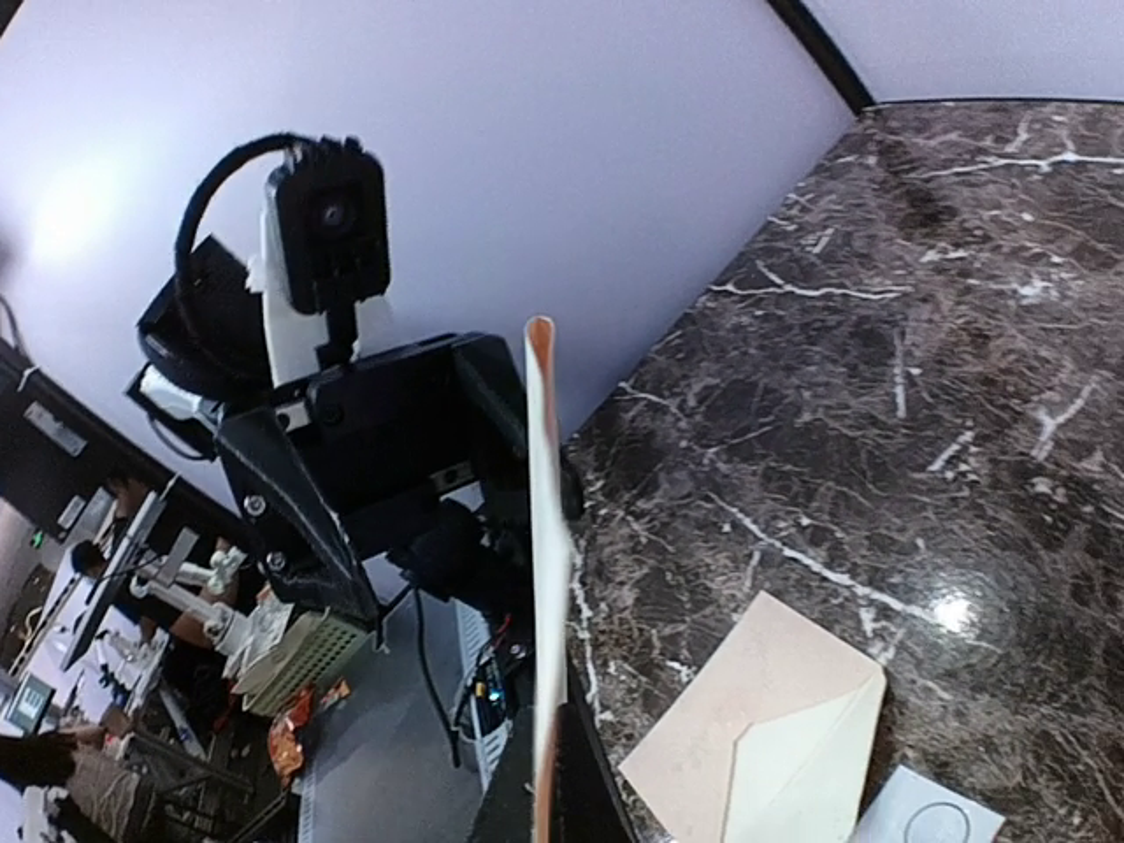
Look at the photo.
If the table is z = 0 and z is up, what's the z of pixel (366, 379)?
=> Around 298 mm.
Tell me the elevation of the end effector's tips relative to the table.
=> Around 259 mm.
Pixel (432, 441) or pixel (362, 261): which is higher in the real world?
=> Pixel (362, 261).
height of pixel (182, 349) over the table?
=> Around 367 mm.
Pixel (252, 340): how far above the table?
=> Around 342 mm.
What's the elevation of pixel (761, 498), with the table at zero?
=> Around 0 mm.
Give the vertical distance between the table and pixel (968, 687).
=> Around 0 mm.
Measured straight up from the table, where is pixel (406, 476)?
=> Around 263 mm.
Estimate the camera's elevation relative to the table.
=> Around 327 mm.
